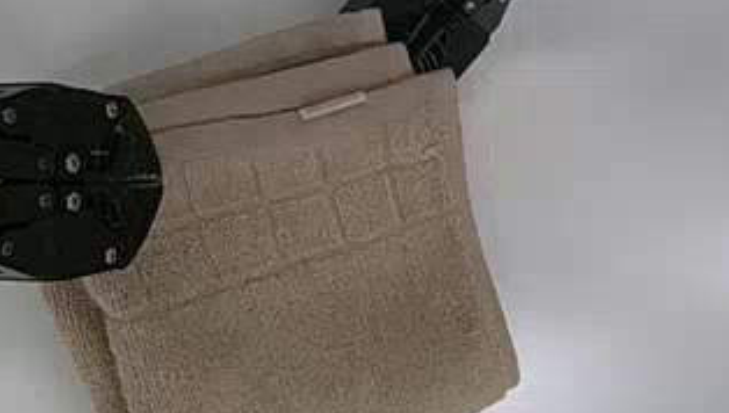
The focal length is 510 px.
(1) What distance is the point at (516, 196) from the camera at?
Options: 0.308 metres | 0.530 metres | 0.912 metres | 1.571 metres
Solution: 0.308 metres
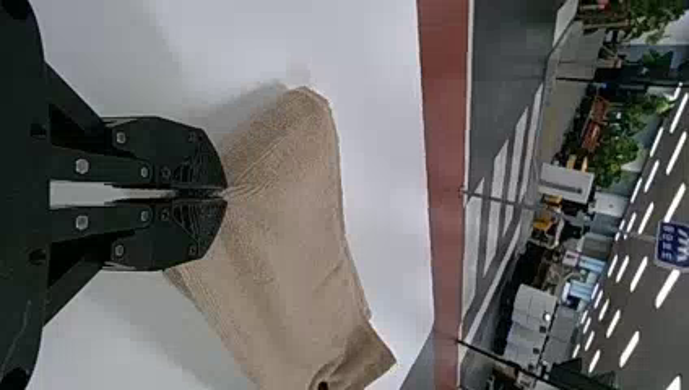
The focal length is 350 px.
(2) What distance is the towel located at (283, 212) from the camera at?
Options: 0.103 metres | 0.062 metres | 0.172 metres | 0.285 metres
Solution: 0.285 metres
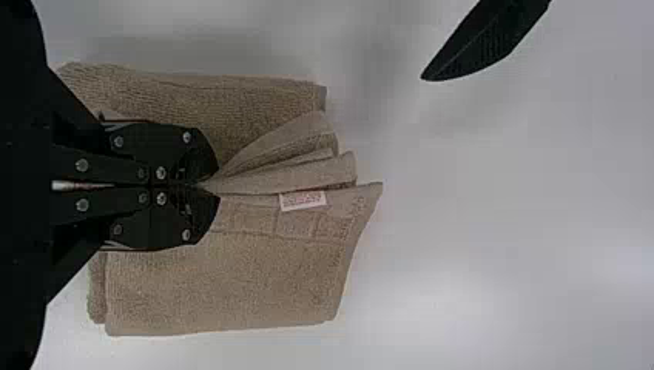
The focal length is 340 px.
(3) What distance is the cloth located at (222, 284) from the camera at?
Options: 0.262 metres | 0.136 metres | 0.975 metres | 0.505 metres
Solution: 0.262 metres
